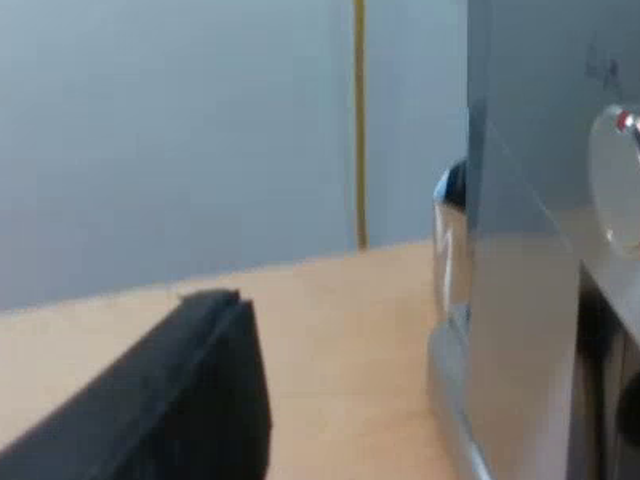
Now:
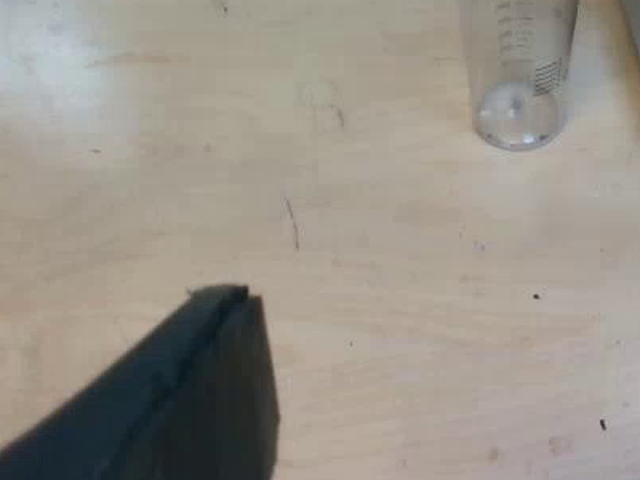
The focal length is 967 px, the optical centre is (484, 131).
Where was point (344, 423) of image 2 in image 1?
out of view
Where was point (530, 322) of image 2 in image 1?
out of view
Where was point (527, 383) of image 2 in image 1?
out of view
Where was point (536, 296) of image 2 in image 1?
out of view
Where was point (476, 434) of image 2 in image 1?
out of view
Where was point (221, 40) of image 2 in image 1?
out of view
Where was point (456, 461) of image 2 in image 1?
out of view
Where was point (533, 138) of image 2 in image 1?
out of view
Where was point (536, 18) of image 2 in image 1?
out of view
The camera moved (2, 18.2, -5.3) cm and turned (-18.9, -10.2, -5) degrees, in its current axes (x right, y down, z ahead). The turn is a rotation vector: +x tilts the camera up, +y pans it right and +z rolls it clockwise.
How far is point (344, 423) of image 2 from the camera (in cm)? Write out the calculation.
Match in image 1: out of view, so can't triangulate
Depth by eye ≈ 34.2 cm
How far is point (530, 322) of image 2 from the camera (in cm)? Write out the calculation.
Match in image 1: out of view, so can't triangulate
Depth by eye ≈ 36.6 cm
